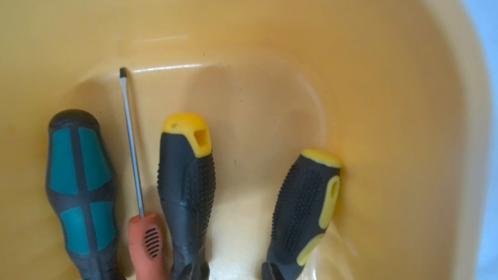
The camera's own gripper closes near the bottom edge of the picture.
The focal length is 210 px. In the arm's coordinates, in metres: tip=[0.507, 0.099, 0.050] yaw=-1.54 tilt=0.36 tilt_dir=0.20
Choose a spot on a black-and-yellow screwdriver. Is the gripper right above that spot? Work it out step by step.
Black-and-yellow screwdriver: pixel (306, 201)
Spot straight below the gripper: (235, 244)
Offset right in the image: about 0.032 m
Offset up in the image: about 0.032 m
Image right, in the arm's axes = (cos(yaw), sin(yaw)) = (cos(-1.54), sin(-1.54)) = (0.031, -1.000)
Image up, in the arm's axes = (-sin(yaw), cos(yaw)) = (1.000, 0.031)
Move = offset right * image right + offset up * image up = 0.032 * (0.031, -1.000) + 0.032 * (1.000, 0.031) = (0.033, -0.031) m
Target = tip + move = (0.507, 0.099) + (0.033, -0.031) = (0.540, 0.068) m
Distance to move = sqrt(0.033^2 + (-0.031)^2) = 0.045 m
Lined up (within 0.02 m)? 0.045 >= 0.02, so no
